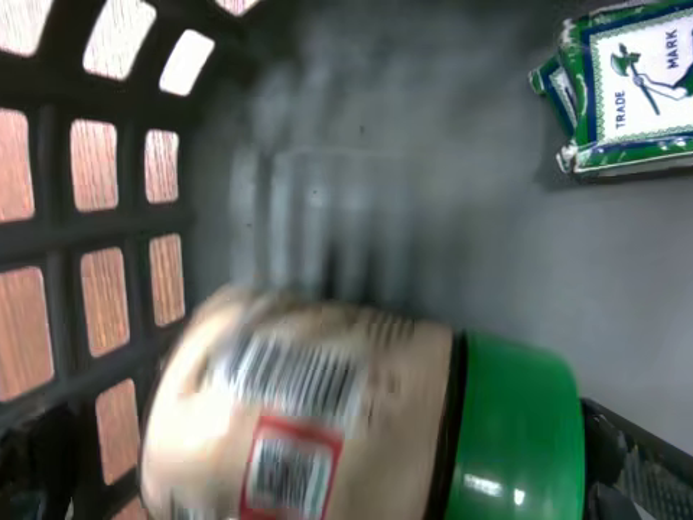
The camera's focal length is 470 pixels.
need to line up on the green packet at <673, 62>, how much each way
Shift it 6.8 cm right and 6.7 cm up.
Give the distance from the end effector fingertips to the green lid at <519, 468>.
It's 3.8 cm.
Compute the distance along the gripper's forward axis from the finger tips to the green packet at <673, 62>.
2.6 cm in the pointing direction.
